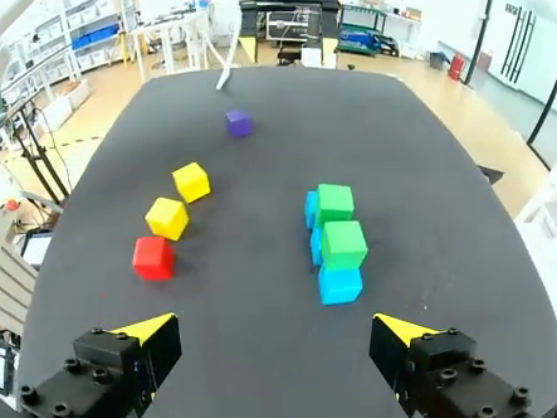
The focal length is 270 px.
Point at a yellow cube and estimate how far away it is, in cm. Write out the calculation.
Pixel: (191, 178)
Edges: (177, 189), (207, 174)
Apparent span = sqrt((207 - 177)^2 + (189 - 174)^2) = 34 px
Physical span ≈ 3.7 cm
Distance from the camera = focal length * physical span / apparent span = 270 * 3.7 / 34 = 29.4 cm
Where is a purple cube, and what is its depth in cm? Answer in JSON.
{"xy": [239, 121], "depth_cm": 36.5}
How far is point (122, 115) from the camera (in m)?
0.438
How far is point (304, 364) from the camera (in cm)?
19.7
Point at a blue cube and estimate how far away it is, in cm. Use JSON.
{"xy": [340, 285], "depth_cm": 21.2}
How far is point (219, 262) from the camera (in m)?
0.253
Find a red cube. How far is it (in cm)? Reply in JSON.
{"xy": [152, 262], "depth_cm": 21.4}
